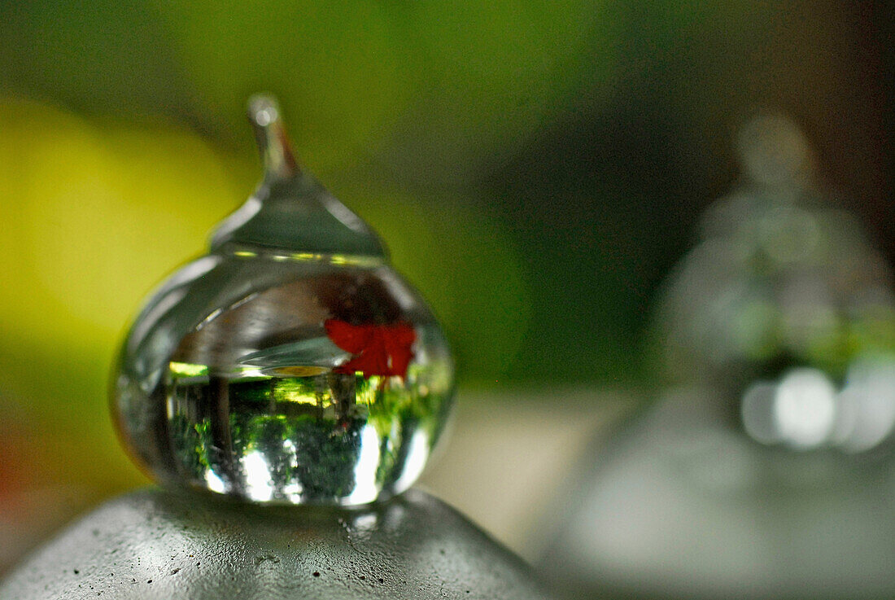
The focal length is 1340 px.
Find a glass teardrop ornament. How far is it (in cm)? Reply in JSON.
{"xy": [284, 354], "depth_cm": 16.6}
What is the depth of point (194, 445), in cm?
17.0
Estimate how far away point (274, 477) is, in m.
0.17
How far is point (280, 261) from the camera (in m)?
0.18
